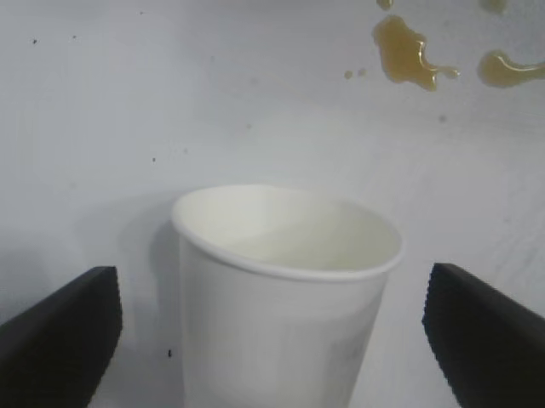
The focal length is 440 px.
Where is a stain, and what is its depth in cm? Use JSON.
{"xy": [402, 46], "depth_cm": 15.4}
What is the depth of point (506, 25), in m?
0.152
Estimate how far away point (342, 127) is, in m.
0.159
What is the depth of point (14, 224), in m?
0.169
